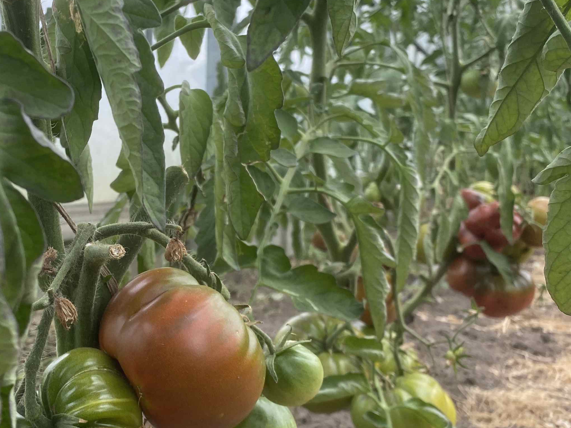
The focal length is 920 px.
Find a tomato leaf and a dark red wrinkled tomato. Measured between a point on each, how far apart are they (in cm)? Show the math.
Tomato leaf: at (117, 41), depth ≈ 35.9 cm
Dark red wrinkled tomato: at (183, 354), depth ≈ 44.2 cm
Difference across the image ≈ 14.0 cm
Depth difference = 44.2 - 35.9 = 8.3 cm
Distance = √(difference across the image² + depth difference²) = √(14.0² + 8.3²) = 16.3 cm
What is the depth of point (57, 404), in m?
0.447
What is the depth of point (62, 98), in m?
0.339
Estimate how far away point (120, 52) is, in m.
0.360
